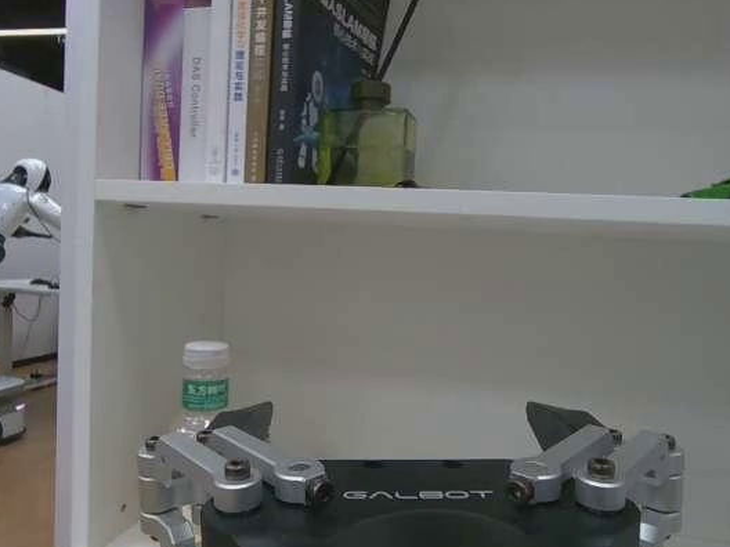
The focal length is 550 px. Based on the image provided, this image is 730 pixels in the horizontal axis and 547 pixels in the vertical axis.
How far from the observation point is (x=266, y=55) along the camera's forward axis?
48.9 cm

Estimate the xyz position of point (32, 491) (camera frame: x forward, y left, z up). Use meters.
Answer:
(2.142, 1.324, -0.868)

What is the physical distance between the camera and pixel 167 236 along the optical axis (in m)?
0.58

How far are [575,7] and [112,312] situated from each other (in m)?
0.58

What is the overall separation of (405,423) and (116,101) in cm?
46.4

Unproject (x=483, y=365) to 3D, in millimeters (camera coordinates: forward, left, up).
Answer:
(633, -138, -108)

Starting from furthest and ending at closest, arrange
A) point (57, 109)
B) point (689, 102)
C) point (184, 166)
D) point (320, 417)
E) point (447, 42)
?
1. point (57, 109)
2. point (320, 417)
3. point (447, 42)
4. point (689, 102)
5. point (184, 166)

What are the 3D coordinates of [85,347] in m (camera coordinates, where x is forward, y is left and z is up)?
(0.479, 0.247, -0.065)

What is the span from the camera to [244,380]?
2.314ft

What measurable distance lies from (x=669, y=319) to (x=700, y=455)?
0.501ft

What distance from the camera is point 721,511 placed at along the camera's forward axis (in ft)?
1.90

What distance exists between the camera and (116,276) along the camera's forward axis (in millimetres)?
507

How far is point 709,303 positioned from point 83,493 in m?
0.65

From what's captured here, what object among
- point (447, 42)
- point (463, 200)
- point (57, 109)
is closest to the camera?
point (463, 200)

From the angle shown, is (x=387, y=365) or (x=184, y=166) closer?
(x=184, y=166)

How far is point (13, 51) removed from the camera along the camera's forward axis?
4706 mm

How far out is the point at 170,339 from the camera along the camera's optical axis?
0.60m

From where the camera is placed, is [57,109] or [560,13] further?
[57,109]

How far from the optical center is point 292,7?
18.96 inches

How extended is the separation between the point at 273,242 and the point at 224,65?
0.796 ft

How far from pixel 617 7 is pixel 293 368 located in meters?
0.56

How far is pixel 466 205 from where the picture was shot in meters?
0.40
